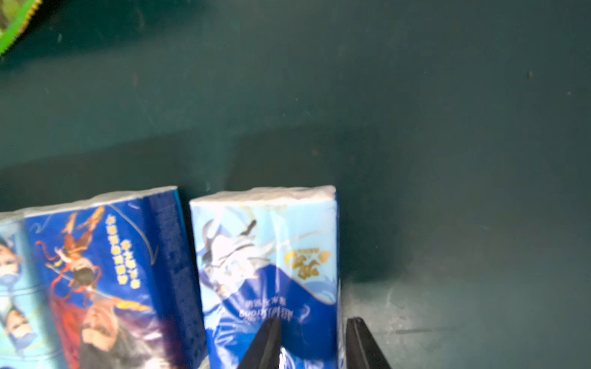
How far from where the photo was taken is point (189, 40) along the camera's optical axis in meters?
0.113

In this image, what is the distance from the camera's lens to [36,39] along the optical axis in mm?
121

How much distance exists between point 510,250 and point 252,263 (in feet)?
0.348

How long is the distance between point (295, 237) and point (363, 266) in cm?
4.1

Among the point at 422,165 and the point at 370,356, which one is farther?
the point at 422,165

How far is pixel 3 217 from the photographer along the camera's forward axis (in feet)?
0.341

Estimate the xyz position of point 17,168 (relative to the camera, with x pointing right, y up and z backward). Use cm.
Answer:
(-13.5, 0.7, -12.8)

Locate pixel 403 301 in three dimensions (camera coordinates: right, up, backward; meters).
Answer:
(0.048, -0.049, -0.110)

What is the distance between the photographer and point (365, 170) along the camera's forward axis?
107 millimetres

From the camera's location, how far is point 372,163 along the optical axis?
0.107m

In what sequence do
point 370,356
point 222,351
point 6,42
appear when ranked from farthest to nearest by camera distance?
point 6,42
point 222,351
point 370,356

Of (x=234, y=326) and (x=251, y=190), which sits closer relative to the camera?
(x=234, y=326)

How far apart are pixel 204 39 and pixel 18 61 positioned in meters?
0.091

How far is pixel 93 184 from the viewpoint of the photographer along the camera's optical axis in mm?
124

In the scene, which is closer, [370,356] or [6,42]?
[370,356]

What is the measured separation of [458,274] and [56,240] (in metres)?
0.161

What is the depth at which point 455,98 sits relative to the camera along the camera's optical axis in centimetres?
10.1

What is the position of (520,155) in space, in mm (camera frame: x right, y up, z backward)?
(90, 11, -99)

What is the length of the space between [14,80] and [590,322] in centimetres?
27.6

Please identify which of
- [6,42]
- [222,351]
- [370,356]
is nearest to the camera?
[370,356]

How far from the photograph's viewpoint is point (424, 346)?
0.110m

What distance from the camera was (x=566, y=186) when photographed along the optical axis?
98 millimetres

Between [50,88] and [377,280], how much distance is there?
6.75 inches
